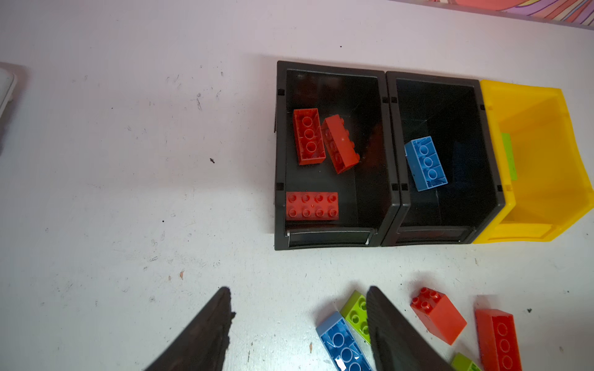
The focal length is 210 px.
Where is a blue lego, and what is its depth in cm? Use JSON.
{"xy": [335, 334], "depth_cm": 22.3}
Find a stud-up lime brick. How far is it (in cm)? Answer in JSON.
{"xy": [353, 311], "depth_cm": 23.3}
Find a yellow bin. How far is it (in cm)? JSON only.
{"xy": [545, 182], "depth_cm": 27.2}
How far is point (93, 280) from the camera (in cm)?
22.1
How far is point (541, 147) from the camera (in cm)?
27.6
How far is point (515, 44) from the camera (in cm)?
38.6
